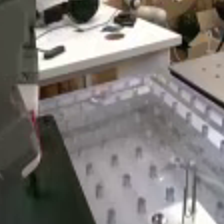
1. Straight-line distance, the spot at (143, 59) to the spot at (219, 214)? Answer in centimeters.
56.5 cm
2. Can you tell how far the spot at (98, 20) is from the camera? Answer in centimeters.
95.0 cm
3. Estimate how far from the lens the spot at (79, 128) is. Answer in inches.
12.0 in
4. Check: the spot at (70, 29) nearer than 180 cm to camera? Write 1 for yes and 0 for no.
1
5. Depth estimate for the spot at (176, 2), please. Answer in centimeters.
300.8 cm
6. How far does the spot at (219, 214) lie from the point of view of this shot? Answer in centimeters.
21.3 cm
